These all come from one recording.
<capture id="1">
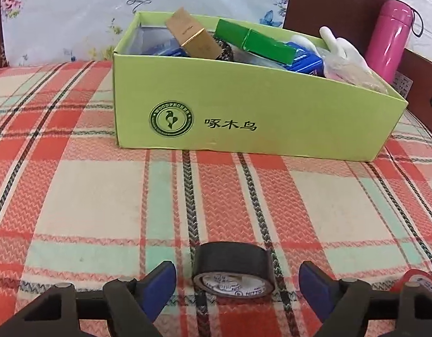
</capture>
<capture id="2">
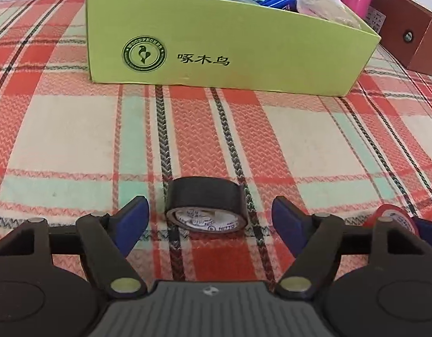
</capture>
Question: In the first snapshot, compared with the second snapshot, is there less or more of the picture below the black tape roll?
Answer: less

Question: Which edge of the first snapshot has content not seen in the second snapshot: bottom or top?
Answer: top

